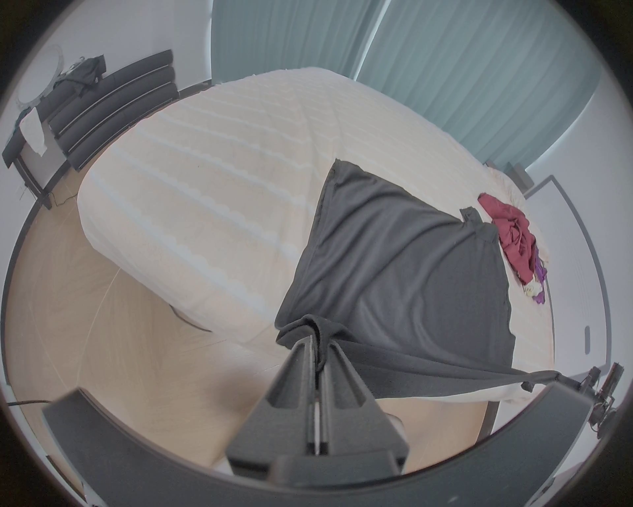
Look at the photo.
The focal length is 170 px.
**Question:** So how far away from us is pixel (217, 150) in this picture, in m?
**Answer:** 0.269

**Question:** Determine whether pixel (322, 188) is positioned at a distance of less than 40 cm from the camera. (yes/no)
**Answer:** yes

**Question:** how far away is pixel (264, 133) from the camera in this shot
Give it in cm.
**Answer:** 32.0

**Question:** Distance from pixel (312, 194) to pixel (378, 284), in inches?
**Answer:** 6.7

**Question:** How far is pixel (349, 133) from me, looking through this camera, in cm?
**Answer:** 40.5

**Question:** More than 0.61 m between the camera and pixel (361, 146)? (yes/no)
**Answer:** no

